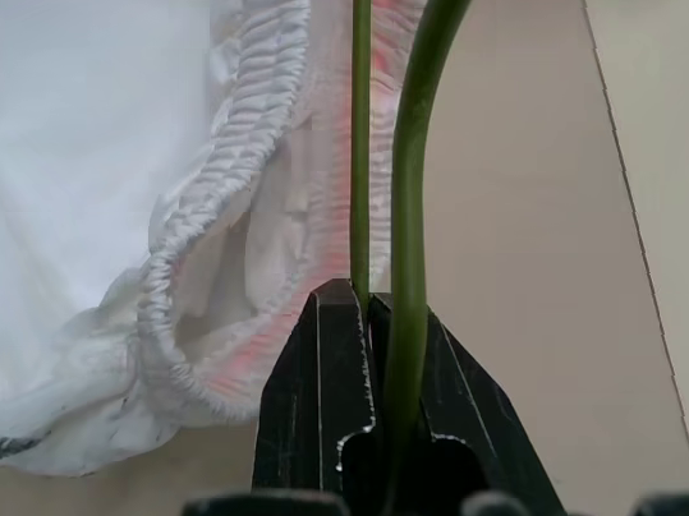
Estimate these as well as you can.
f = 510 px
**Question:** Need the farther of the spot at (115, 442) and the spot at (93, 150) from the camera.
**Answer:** The spot at (93, 150) sits farther back.

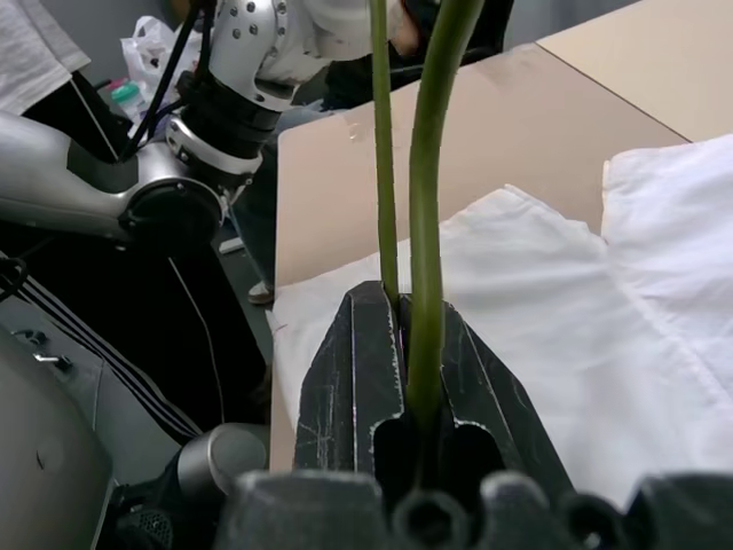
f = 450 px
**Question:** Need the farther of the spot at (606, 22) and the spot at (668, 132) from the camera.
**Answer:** The spot at (606, 22) sits farther back.

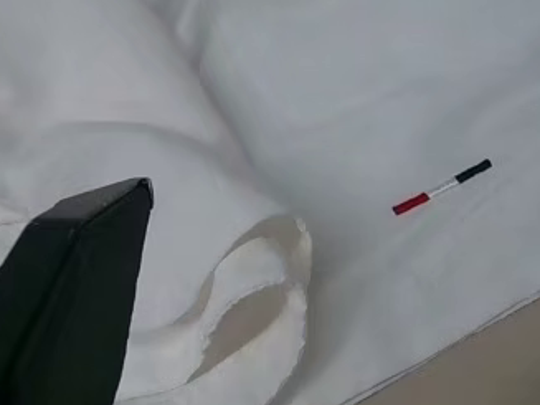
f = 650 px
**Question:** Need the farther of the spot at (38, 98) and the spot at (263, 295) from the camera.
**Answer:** The spot at (38, 98) sits farther back.

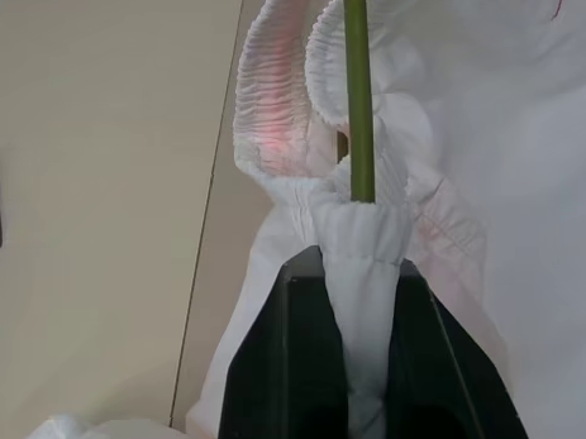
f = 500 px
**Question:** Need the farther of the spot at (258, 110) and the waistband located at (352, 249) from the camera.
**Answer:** The spot at (258, 110) sits farther back.

